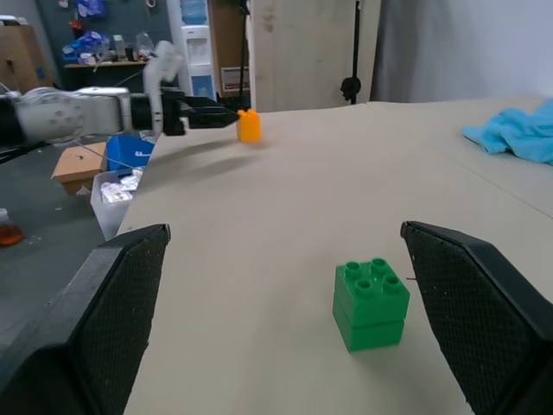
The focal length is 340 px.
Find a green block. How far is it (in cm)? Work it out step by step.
Pixel: (371, 294)
Edges: (334, 297), (405, 287)
Apparent size = √((405 - 334)² + (297 - 287)²) = 72 px
Actual size ≈ 4.2 cm
Depth = focal length · actual size / apparent size = 340 · 4.2 / 72 = 19.8 cm
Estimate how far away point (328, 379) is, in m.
0.180
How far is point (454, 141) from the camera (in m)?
0.498
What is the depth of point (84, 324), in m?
0.056
